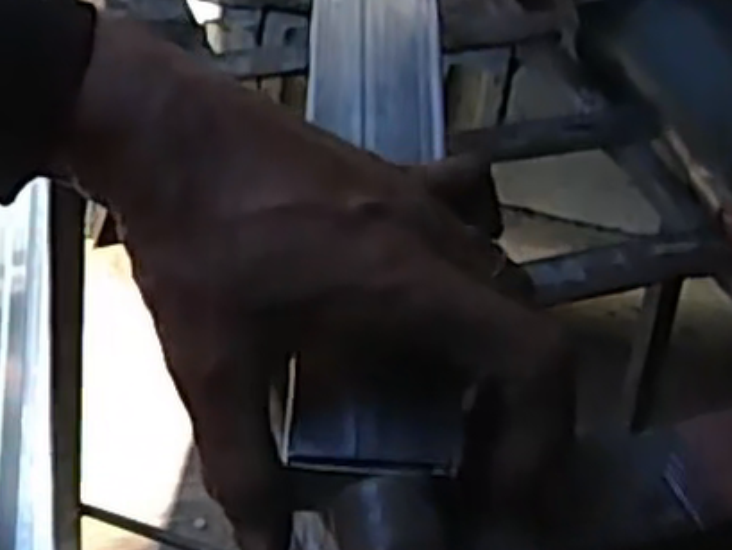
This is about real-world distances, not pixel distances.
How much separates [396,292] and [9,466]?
1.225 metres

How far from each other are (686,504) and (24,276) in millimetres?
1530

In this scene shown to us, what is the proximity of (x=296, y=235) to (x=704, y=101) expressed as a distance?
0.208 m

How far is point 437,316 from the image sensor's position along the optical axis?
0.319 metres

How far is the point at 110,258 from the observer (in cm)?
176.2

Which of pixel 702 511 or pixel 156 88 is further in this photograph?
pixel 702 511

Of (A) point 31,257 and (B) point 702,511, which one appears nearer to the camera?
(B) point 702,511

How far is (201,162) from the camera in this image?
0.324m

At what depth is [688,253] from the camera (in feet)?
1.519

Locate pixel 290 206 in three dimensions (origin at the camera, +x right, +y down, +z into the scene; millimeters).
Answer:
(-20, -18, 320)

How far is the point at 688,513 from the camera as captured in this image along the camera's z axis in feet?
1.208

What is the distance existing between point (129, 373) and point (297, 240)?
55.73 inches

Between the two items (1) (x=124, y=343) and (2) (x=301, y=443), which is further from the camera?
(1) (x=124, y=343)

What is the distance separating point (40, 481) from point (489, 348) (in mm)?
1226

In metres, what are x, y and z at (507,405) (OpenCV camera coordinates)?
(0.039, 0.036, 0.335)

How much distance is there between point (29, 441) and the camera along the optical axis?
4.906ft

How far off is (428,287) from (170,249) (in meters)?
0.069

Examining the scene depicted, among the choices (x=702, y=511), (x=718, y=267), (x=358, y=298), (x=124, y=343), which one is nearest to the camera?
(x=358, y=298)

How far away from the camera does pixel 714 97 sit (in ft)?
1.490

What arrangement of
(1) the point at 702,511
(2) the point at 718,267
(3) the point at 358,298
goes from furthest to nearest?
1. (2) the point at 718,267
2. (1) the point at 702,511
3. (3) the point at 358,298

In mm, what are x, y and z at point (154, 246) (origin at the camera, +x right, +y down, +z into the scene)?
(-56, -8, 319)

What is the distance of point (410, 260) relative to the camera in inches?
12.68

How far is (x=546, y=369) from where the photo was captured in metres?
0.322
